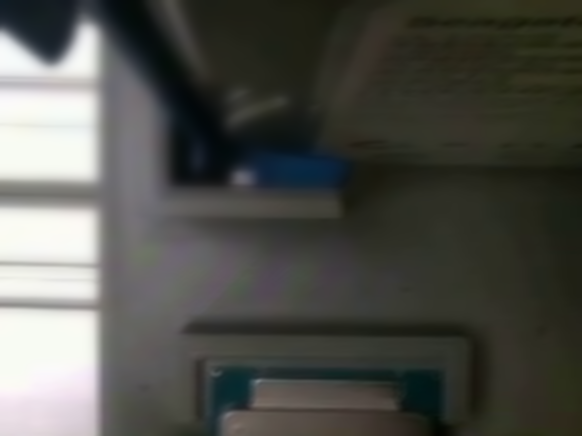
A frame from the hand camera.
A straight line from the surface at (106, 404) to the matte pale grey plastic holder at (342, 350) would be two inches long.
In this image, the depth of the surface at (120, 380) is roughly six inches.
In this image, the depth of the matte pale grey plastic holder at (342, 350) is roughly six inches.
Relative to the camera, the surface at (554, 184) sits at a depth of seven inches.
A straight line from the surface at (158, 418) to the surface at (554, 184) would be four inches long.
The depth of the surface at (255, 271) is six inches.
